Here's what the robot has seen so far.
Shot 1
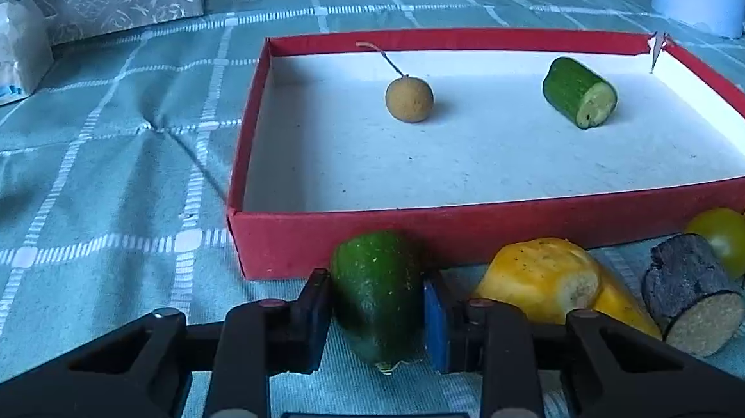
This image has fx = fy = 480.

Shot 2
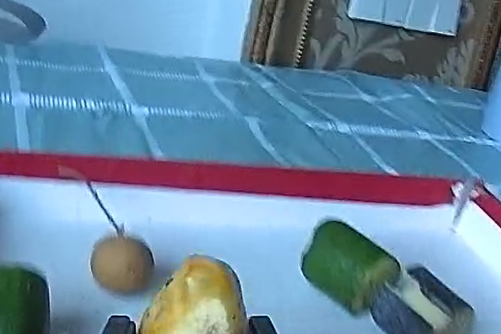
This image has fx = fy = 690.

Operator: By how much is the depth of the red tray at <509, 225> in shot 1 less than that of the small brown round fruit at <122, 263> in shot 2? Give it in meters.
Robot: 0.110 m
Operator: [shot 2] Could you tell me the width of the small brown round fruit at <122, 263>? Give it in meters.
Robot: About 0.027 m
